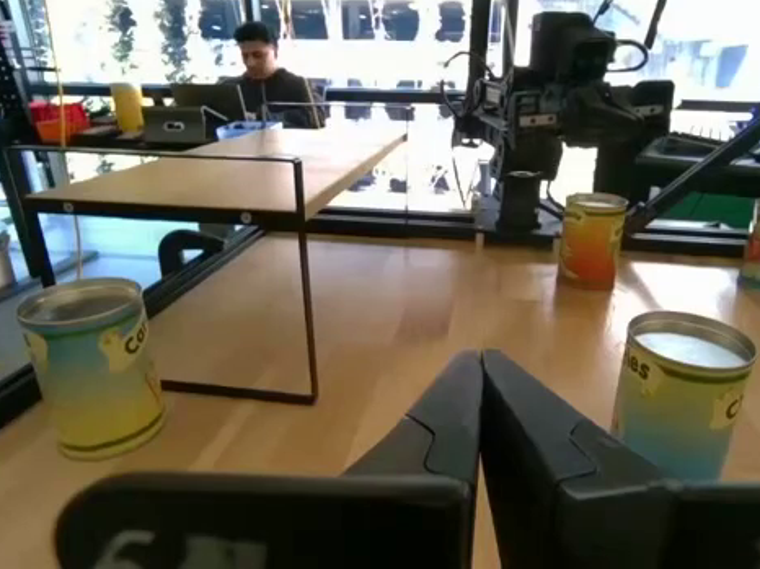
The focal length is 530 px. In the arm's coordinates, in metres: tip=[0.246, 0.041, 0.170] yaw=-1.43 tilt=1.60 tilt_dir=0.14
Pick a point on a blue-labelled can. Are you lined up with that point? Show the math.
Blue-labelled can: at (83, 317)
Spot straight below the gripper: below the picture
Offset right in the picture ~ -0.224 m
Offset up in the picture ~ 0.208 m
Picture right, in the arm's axes = (cos(yaw), sin(yaw)) = (cos(-1.43), sin(-1.43)) = (0.140, -0.990)
Picture up, in the arm's axes = (-sin(yaw), cos(yaw)) = (0.990, 0.140)
Move = offset right * picture right + offset up * picture up = -0.224 * (0.140, -0.990) + 0.208 * (0.990, 0.140) = (0.175, 0.251) m
Goal = tip + move = (0.246, 0.041) + (0.175, 0.251) = (0.421, 0.292) m
Distance to move = sqrt(0.175**2 + 0.251**2) = 0.306 m
Lined up (within 0.02 m)? 0.306 >= 0.02, so no
